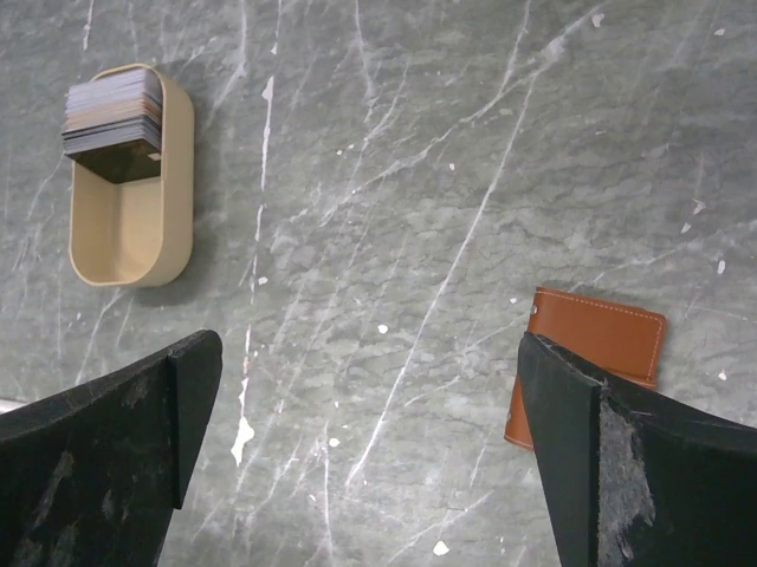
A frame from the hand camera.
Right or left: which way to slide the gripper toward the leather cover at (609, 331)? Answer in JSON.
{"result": "right"}

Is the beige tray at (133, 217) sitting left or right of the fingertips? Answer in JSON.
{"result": "left"}

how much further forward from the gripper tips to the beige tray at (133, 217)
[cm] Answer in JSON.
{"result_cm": 26.7}

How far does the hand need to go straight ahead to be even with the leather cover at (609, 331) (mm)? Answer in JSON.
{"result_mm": 104}

